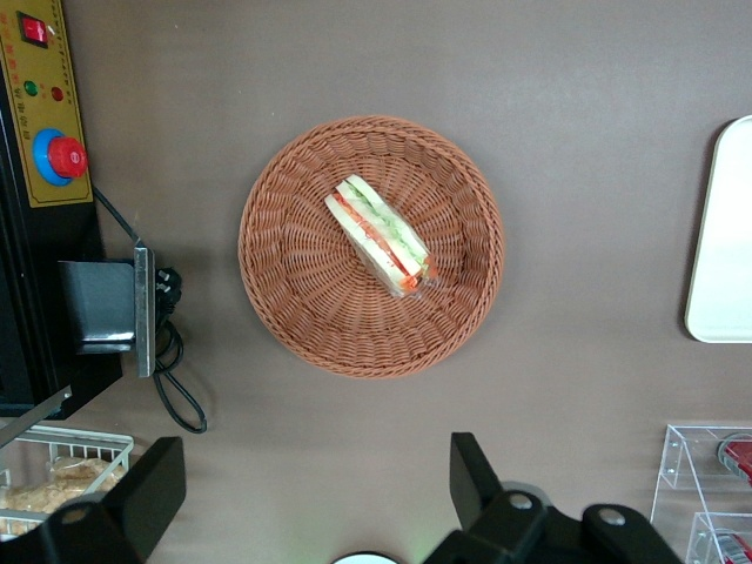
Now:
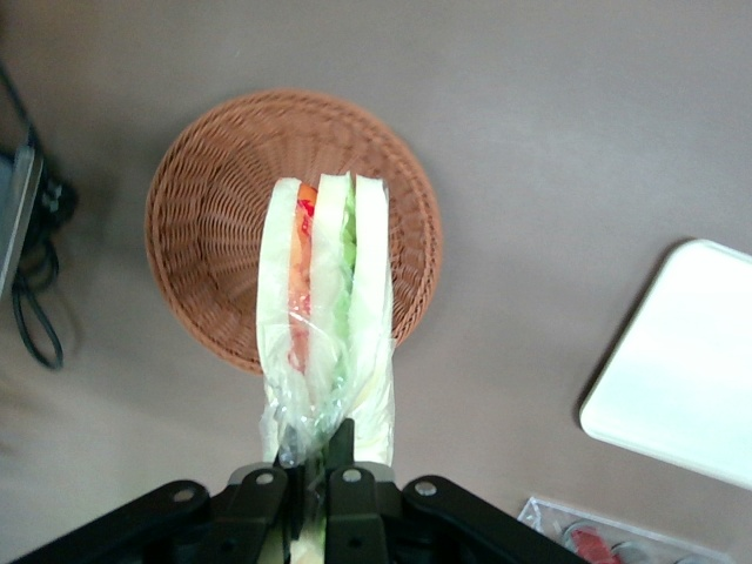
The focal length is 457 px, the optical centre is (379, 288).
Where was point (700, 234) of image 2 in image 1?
[739, 112]
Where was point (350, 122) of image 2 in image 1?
[383, 130]
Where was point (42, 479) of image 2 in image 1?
[218, 536]
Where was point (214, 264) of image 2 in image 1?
[306, 295]
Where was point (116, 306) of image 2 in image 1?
[236, 360]
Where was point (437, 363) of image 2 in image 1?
[529, 320]
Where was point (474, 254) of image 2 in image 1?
[528, 208]
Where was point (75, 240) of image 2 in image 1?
[189, 314]
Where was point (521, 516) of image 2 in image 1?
[665, 447]
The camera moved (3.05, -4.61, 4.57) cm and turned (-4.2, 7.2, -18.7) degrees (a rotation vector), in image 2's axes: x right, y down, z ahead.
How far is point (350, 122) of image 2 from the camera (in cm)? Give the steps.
Same point in image 1: (383, 130)
Lens distortion: small
Without the rotation = (383, 130) rotated by (4.2, -7.2, 18.7) degrees = (383, 93)
Shift in x = 383 - 350 = 33 px
Pixels from centre = 383 - 379 = 4 px
Depth = (focal length · move right - pixels from centre · move ahead) / shift = (457 · 3.05 - 4 · 4.57) / 33 = (1393.85 - 18.28) / 33 = 1375.57 / 33 = 41.7 cm
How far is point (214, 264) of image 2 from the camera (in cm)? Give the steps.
Same point in image 1: (306, 295)
Lens distortion: small
Without the rotation = (306, 295) rotated by (4.2, -7.2, 18.7) degrees = (253, 228)
Shift in x = 253 - 214 = 39 px
Pixels from centre = 253 - 379 = -126 px
Depth = (focal length · move right - pixels from centre · move ahead) / shift = (457 · 3.05 - (-126) · 4.57) / 39 = (1393.85 - (-575.82)) / 39 = 1969.67 / 39 = 50.5 cm
